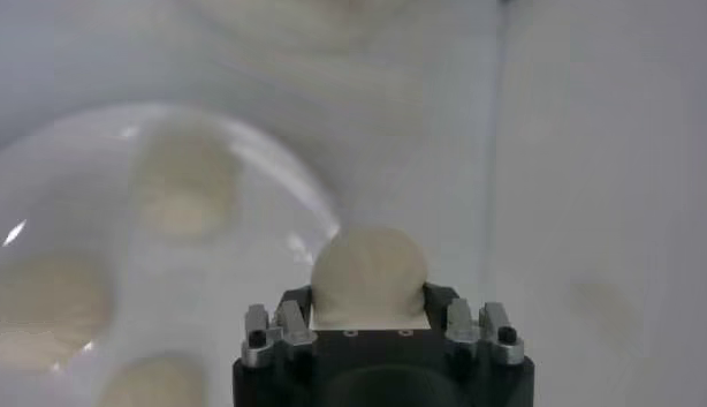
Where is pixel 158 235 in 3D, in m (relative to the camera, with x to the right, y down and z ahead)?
(-0.152, 0.025, 0.292)

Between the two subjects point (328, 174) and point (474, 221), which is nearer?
point (328, 174)

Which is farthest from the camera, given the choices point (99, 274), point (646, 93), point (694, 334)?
point (646, 93)

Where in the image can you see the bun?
(369, 277)

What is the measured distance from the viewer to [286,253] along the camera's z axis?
0.328 m

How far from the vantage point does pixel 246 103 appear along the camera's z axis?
1.052ft

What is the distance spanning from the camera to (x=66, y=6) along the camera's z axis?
273 millimetres

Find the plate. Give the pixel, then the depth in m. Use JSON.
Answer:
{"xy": [281, 185], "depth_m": 0.324}

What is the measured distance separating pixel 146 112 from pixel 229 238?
0.113 metres

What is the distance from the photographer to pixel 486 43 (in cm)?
42.0

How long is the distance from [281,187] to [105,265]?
14.4cm

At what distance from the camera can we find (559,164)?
416 millimetres

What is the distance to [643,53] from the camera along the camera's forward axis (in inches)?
15.94

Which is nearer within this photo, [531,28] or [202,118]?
[202,118]

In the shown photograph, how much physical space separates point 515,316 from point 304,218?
0.280 metres

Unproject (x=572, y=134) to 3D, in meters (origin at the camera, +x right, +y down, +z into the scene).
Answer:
(0.236, -0.074, 0.408)

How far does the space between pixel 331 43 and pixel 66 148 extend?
22.8cm

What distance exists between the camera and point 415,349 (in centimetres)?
15.0

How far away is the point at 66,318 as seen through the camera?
0.269 m
